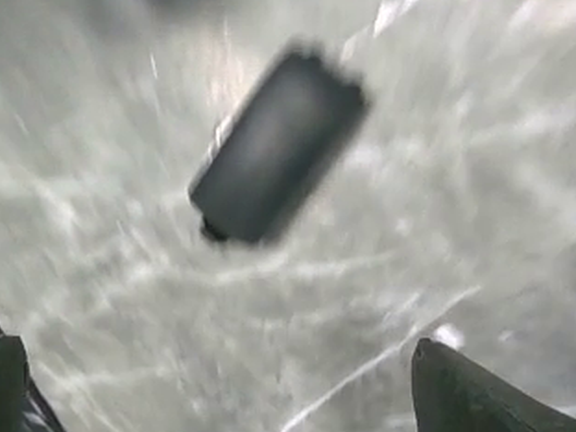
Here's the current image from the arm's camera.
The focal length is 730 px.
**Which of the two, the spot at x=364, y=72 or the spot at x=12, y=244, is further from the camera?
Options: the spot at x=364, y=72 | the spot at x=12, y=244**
the spot at x=12, y=244

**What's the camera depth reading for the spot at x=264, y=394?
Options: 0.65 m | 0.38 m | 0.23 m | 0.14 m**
0.23 m

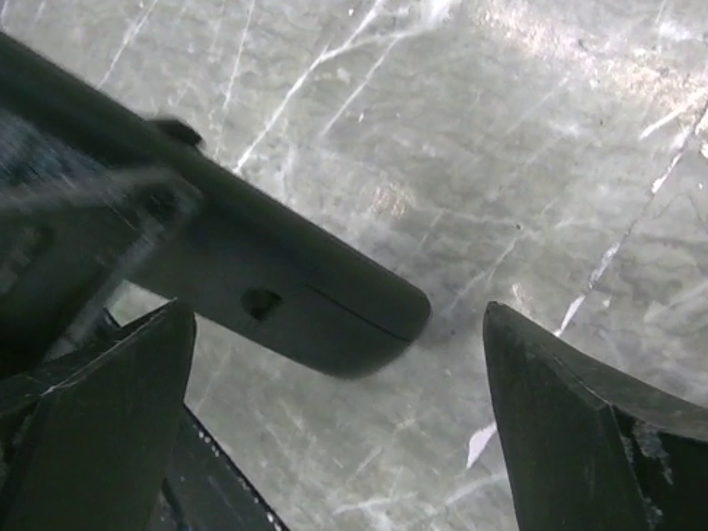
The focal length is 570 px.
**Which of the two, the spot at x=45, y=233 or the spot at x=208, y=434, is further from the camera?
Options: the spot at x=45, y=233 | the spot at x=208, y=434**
the spot at x=208, y=434

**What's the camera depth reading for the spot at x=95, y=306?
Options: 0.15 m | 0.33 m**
0.15 m

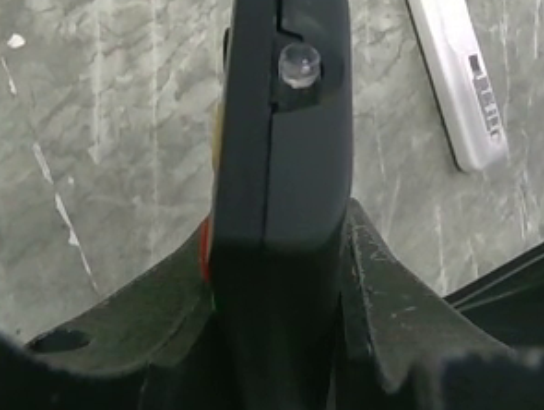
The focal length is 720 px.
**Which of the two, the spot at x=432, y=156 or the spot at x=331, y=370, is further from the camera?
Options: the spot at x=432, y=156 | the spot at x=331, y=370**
the spot at x=432, y=156

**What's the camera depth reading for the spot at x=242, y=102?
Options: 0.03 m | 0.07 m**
0.07 m

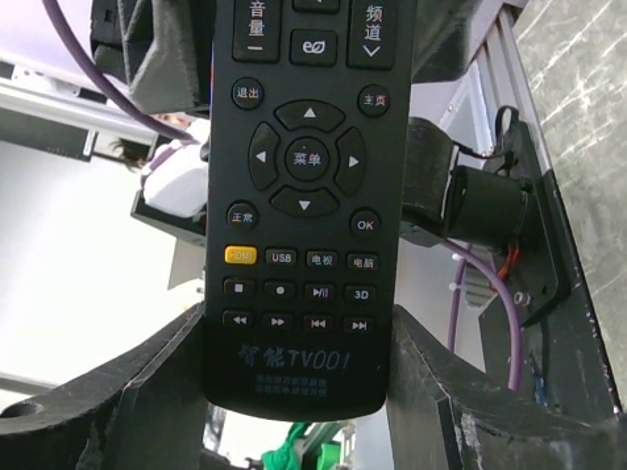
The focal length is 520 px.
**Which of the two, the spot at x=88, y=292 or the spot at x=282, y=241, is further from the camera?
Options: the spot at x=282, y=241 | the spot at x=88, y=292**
the spot at x=88, y=292

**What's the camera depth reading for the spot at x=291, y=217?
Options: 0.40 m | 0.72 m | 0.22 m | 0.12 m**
0.12 m

